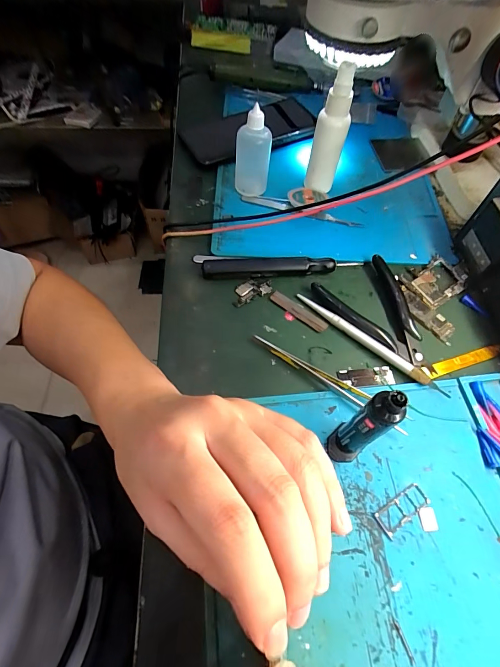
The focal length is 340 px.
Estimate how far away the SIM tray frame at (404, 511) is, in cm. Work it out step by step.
Edges: (380, 528), (422, 490)
Physical size parallel to the image plane ~ 3.7 cm
Size in pixels = sqrt((422 - 380)**2 + (528 - 490)**2) = 57 px
Distance = focal length * physical size / size in pixels = 340 * 3.7 / 57 = 22.1 cm
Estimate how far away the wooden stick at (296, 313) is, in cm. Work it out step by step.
Edges: (271, 294), (326, 329)
Physical size parallel to the image plane ~ 5.8 cm
Size in pixels = sqrt((326 - 271)**2 + (329 - 294)**2) = 65 px
Distance = focal length * physical size / size in pixels = 340 * 5.8 / 65 = 30.3 cm
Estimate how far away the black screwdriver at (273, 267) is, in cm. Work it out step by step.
Edges: (201, 267), (363, 265)
Physical size parallel to the image plane ~ 15.0 cm
Size in pixels = sqrt((363 - 201)**2 + (267 - 265)**2) = 162 px
Distance = focal length * physical size / size in pixels = 340 * 15.0 / 162 = 31.5 cm
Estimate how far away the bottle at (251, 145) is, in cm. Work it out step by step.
Edges: (257, 102), (248, 198)
Physical size parallel to the image plane ~ 9.6 cm
Size in pixels = sqrt((257 - 248)**2 + (198 - 102)**2) = 96 px
Distance = focal length * physical size / size in pixels = 340 * 9.6 / 96 = 34.0 cm
